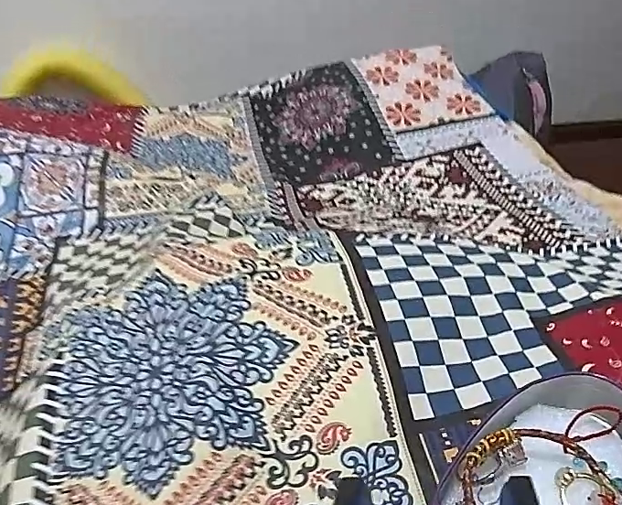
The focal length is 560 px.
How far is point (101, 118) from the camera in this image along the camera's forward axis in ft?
2.144

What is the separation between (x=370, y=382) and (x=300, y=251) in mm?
109

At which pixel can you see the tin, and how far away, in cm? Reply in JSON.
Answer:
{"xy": [583, 394], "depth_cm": 21.9}

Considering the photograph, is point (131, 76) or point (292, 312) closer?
point (292, 312)

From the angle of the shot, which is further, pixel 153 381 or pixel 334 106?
pixel 334 106

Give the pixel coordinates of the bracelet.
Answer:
(509, 443)

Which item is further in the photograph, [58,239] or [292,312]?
[58,239]

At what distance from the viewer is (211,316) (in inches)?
11.56

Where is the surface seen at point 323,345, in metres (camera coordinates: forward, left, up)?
(0.279, -0.006, -0.046)

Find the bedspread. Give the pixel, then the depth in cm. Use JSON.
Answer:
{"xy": [162, 387], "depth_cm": 26.5}

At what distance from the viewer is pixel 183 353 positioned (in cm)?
27.7

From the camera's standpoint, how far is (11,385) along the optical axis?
344 millimetres

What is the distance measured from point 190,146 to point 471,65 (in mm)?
1127

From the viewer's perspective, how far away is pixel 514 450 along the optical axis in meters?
0.206

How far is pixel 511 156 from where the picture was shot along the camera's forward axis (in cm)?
55.7

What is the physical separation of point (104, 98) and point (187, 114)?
66.4 centimetres

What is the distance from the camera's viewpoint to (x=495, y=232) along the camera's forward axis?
1.418 feet

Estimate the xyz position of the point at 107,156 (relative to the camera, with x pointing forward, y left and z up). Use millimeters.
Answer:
(521, 200, 97)

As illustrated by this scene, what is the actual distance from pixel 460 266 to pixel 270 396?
14.7 centimetres

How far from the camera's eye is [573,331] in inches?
11.12
